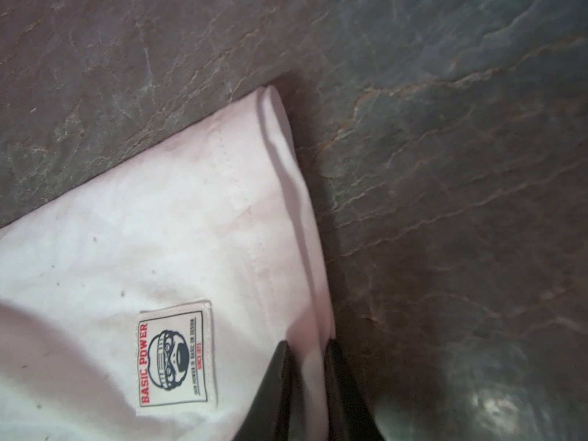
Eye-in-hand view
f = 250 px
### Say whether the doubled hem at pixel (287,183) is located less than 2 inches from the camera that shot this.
no

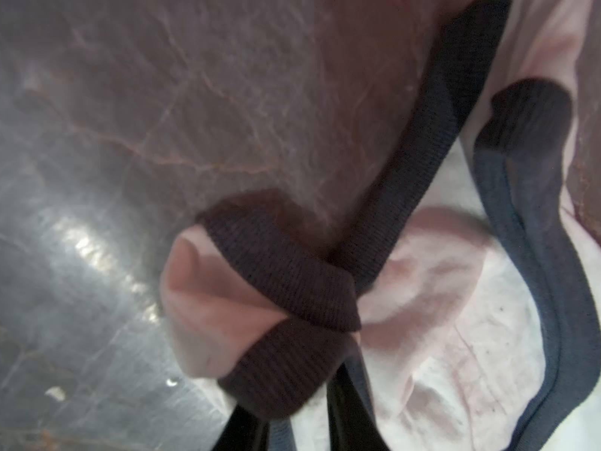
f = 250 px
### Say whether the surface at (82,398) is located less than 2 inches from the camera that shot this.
no

